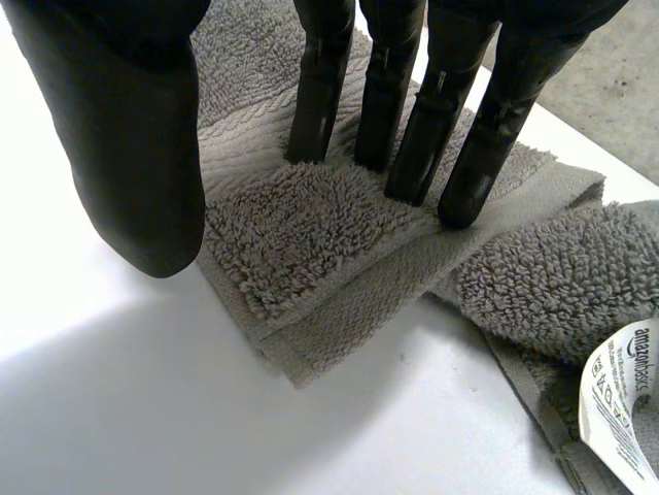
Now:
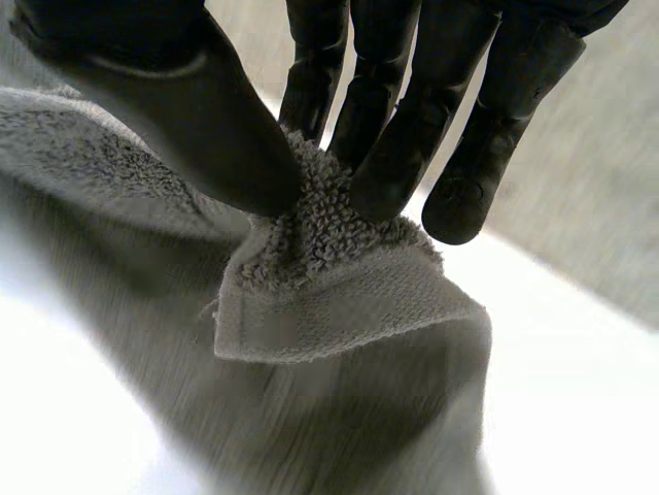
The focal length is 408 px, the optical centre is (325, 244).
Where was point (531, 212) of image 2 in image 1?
[645, 116]
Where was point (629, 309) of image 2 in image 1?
out of view
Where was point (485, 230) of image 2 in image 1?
[583, 134]
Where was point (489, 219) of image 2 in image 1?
[589, 123]
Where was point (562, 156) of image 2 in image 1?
out of view
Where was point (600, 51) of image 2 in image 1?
out of view
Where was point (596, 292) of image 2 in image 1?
out of view
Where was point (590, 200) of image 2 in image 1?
out of view
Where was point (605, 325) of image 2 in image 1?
out of view
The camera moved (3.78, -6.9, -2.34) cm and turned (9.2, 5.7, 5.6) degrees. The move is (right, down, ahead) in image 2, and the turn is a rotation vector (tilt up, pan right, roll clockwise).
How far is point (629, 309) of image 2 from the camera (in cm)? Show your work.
In image 1: out of view, so can't triangulate
Depth by eye: about 57.8 cm
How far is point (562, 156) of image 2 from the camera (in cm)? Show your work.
In image 1: out of view, so can't triangulate
Depth by eye: about 58.5 cm
